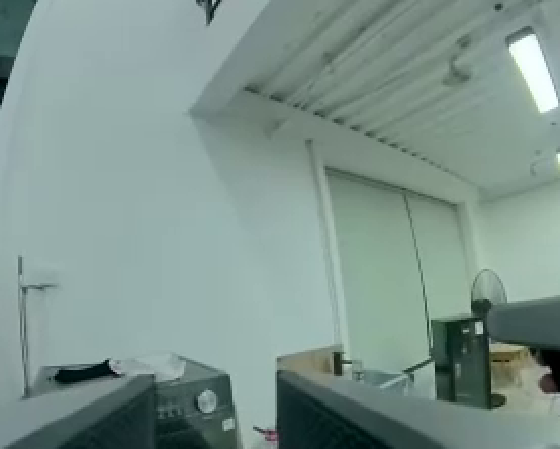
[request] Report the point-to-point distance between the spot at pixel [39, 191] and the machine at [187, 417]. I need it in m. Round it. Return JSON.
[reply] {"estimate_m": 1.3}
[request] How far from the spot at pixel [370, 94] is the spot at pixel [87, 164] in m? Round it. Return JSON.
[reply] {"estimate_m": 2.2}
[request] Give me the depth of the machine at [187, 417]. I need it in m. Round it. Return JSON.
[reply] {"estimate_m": 0.8}
